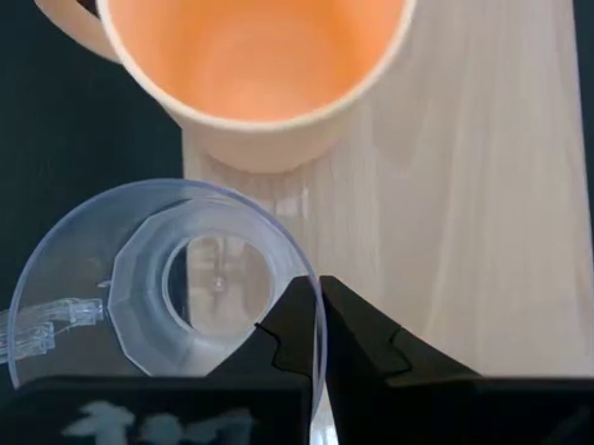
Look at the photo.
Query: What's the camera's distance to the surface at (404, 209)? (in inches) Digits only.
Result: 8.0
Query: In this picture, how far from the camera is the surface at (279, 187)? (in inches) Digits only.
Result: 7.8
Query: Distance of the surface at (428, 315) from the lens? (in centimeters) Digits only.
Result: 20.0
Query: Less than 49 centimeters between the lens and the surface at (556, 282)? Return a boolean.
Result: true
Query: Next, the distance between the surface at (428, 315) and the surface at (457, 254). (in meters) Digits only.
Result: 0.034
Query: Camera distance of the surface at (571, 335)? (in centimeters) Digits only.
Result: 20.3
